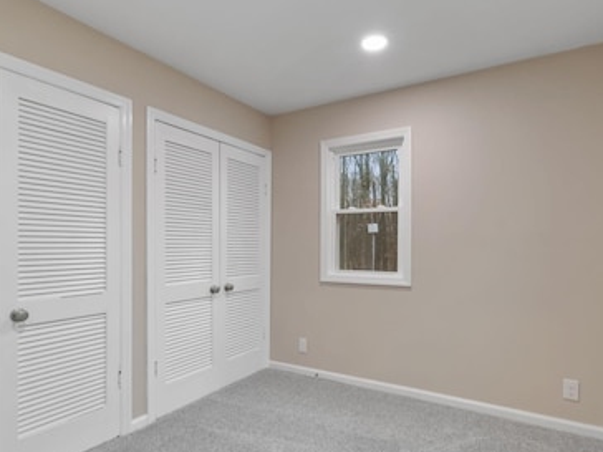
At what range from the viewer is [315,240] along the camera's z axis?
11.7 feet

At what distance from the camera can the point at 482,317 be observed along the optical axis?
2.77 m

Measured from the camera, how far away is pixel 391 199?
10.7ft

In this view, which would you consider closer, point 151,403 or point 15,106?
point 15,106

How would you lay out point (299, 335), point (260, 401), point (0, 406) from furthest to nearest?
point (299, 335) > point (260, 401) > point (0, 406)

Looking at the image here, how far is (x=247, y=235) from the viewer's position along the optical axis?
3.57 meters

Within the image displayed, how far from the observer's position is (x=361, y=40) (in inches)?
97.9

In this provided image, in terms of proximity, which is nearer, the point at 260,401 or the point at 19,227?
the point at 19,227

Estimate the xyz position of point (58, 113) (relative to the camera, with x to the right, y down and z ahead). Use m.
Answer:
(-1.33, -0.61, 2.19)

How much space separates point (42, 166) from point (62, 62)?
0.60 meters

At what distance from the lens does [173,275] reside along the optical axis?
112 inches

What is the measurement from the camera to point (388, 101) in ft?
10.6

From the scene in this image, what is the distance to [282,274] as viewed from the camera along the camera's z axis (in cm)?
374

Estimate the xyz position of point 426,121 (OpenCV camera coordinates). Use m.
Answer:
(0.96, -0.79, 3.04)

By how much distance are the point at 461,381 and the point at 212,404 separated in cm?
186

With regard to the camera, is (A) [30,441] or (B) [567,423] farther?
(B) [567,423]

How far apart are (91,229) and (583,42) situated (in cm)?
319

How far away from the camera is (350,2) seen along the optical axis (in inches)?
83.2

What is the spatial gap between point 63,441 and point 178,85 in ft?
7.87

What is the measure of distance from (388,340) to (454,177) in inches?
54.2

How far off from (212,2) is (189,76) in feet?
3.18

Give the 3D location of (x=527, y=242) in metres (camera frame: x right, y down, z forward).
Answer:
(1.53, 0.12, 2.63)

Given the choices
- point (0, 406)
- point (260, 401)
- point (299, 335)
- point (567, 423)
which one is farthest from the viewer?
point (299, 335)
